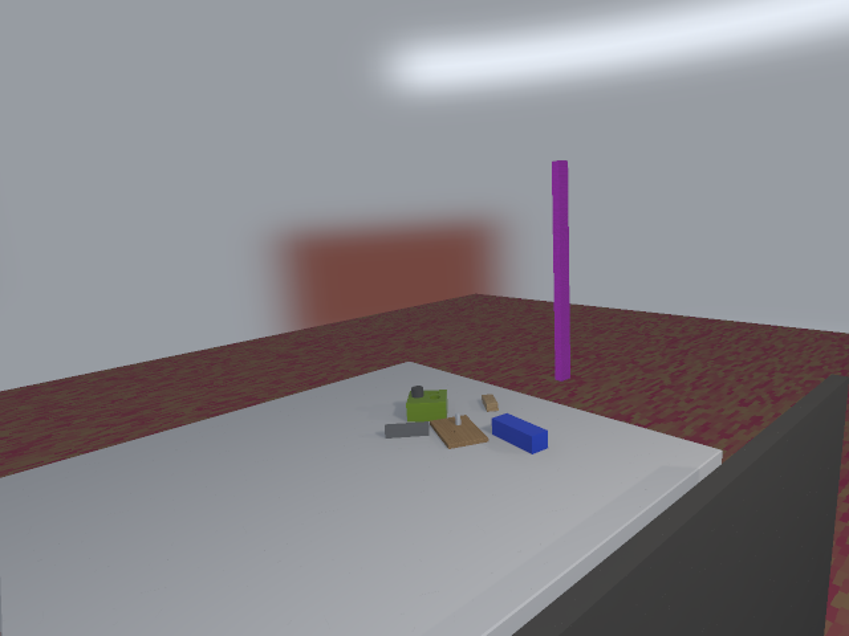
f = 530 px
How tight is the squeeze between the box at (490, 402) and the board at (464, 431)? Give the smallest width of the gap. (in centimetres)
5.4
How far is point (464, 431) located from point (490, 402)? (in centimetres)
13.6
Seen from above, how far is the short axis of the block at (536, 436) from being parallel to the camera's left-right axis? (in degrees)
32
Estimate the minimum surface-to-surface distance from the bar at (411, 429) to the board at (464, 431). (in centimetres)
1.3
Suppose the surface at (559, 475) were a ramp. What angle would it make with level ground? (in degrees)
0
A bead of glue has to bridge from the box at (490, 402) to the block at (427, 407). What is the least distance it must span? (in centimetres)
7.7
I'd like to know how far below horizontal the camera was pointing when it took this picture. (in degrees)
11
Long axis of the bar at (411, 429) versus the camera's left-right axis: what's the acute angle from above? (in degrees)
1
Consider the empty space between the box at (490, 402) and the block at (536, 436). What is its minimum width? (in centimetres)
9.6
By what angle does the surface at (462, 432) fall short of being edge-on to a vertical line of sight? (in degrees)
90
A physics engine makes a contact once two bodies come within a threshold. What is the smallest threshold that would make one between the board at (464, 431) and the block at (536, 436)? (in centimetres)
1.8
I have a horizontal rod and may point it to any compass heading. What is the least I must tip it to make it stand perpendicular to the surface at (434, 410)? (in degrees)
2
